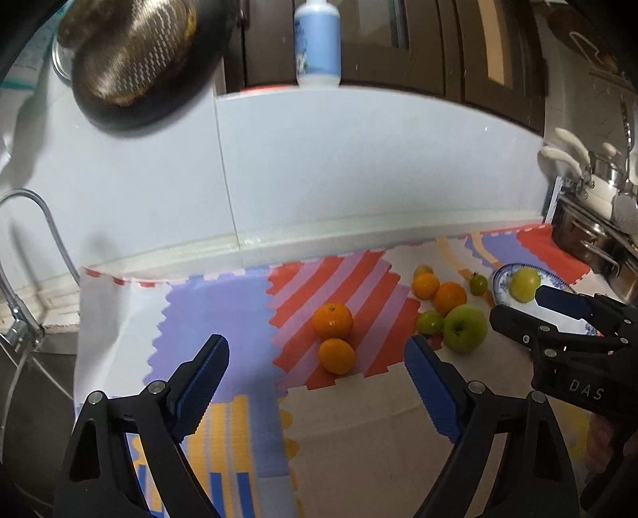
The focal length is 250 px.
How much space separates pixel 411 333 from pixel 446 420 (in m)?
0.20

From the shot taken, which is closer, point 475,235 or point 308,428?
point 308,428

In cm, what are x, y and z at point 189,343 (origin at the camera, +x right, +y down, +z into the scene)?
(-14.4, 8.2, 24.4)

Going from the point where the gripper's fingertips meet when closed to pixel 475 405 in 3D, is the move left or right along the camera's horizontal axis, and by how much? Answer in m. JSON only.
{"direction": "right", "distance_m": 0.050}

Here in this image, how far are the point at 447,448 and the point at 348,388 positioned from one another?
107mm

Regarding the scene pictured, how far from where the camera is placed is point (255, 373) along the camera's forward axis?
21.6 cm

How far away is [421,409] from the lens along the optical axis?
6.87 inches

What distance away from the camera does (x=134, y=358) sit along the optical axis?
0.22 metres

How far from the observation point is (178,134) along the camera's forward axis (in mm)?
228

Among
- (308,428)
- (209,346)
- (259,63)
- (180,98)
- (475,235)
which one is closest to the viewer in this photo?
(209,346)

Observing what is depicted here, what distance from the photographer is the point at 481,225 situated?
0.39 metres

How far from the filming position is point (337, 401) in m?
0.19

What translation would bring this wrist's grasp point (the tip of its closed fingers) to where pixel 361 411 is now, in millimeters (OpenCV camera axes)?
(38, 84, 50)

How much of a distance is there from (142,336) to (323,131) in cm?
34.4

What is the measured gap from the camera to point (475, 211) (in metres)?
0.38

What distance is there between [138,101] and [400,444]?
41.4 centimetres

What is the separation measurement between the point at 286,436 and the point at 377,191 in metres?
0.32

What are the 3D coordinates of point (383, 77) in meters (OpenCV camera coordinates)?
(0.105, -0.301, 0.285)

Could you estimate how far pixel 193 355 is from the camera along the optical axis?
230mm

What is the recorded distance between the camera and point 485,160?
0.32 metres

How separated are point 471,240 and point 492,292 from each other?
0.497ft

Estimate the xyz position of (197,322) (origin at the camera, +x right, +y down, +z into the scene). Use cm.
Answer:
(-14.4, 6.2, 27.0)

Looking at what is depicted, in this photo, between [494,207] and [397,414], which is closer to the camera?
[397,414]

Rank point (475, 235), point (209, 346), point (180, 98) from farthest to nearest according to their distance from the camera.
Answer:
point (475, 235) > point (180, 98) > point (209, 346)

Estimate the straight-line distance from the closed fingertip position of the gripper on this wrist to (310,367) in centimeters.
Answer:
10.7

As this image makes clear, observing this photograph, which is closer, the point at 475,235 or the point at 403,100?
the point at 403,100

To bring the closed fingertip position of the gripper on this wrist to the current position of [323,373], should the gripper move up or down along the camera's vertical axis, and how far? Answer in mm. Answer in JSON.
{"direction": "down", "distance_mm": 61}
